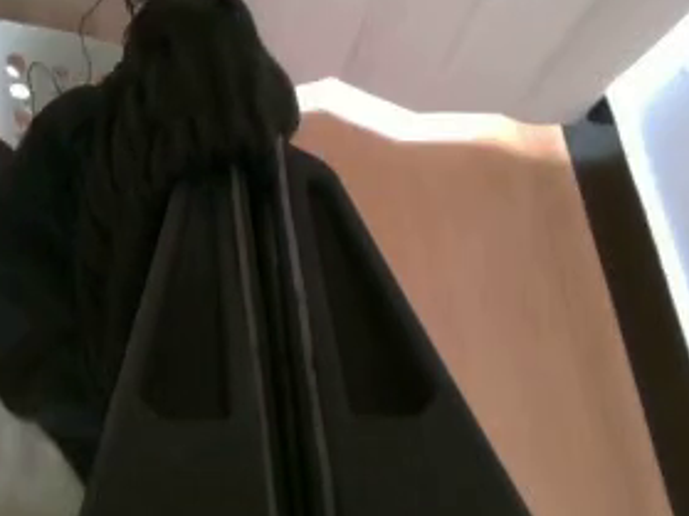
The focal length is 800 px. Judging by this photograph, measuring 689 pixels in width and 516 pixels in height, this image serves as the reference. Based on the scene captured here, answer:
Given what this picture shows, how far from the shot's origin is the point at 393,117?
1.06 metres

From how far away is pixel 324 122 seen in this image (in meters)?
1.05

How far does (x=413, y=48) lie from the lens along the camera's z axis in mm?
908

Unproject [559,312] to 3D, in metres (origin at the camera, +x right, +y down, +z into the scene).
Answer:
(0.249, 0.063, 1.036)

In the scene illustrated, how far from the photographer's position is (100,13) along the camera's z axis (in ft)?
2.57

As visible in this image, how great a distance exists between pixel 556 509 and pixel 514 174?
41.8cm

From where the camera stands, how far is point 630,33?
2.979ft

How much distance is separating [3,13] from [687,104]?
729mm

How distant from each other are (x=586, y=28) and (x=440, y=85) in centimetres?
16.9

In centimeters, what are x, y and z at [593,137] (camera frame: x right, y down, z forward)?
(30.9, -15.5, 109.1)

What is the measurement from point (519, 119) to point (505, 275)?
0.20 m

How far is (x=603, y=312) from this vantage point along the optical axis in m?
1.06

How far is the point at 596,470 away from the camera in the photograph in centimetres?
95.8

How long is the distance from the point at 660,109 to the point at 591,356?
29.2 centimetres

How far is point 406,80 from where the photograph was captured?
0.97m

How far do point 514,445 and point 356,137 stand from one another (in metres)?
0.41

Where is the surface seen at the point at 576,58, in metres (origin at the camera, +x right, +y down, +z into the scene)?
(0.252, -0.223, 0.945)

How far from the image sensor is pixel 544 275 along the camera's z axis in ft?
3.46
